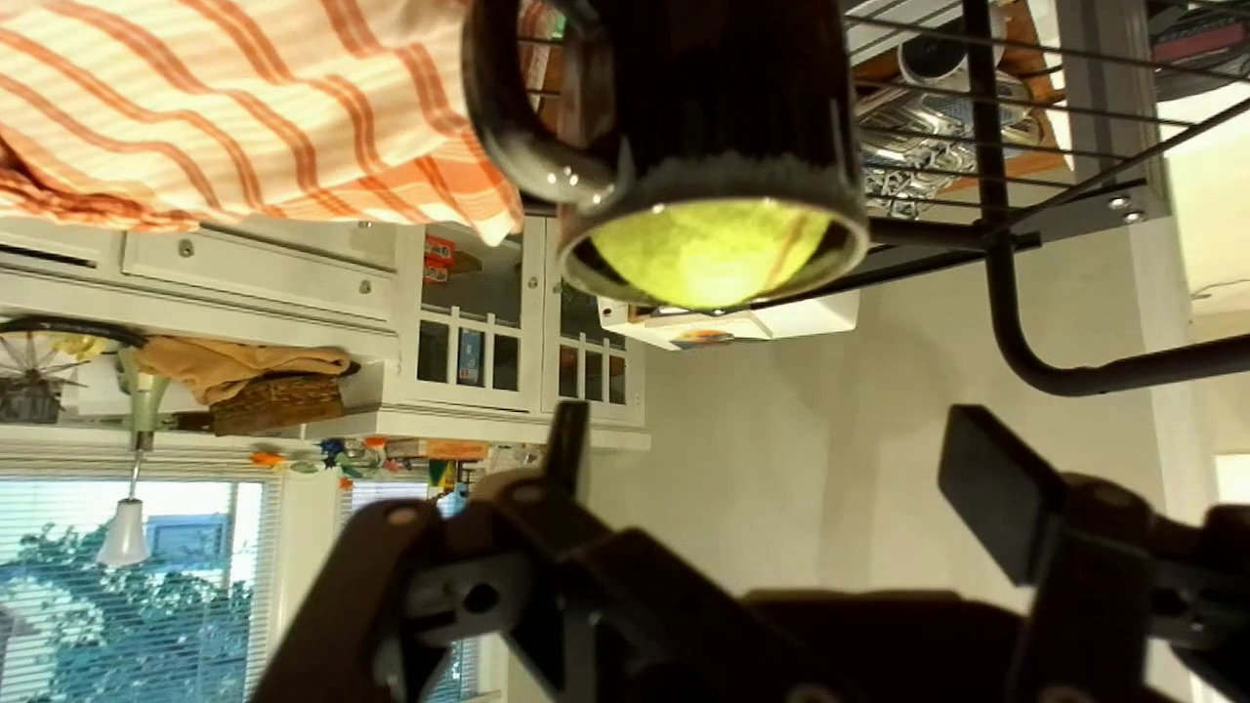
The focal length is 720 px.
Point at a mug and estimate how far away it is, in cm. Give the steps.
Location: (709, 89)
Edge pixels: (486, 153), (858, 153)
Apparent span = 858 - 486 = 372 px
True span ~ 8.0 cm
Depth = focal length * true span / apparent span = 720 * 8.0 / 372 = 15.5 cm
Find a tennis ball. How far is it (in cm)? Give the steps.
Location: (705, 252)
Edge pixels: (607, 262), (818, 246)
Apparent span = sqrt((818 - 607)**2 + (262 - 246)**2) = 212 px
True span ~ 5.0 cm
Depth = focal length * true span / apparent span = 720 * 5.0 / 212 = 17.0 cm
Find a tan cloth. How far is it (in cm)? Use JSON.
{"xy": [210, 364], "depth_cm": 180.6}
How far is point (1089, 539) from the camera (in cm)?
9.8
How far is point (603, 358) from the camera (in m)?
2.77
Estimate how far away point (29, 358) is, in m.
1.61
